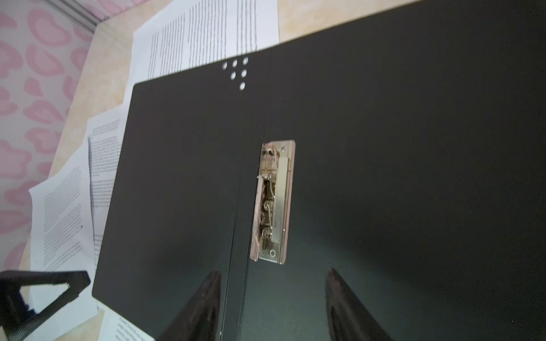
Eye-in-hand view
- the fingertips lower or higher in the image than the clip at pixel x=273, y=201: lower
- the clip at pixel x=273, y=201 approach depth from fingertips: 0.079 m
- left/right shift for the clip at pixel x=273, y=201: right 0.004 m
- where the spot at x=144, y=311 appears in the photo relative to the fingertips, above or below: below
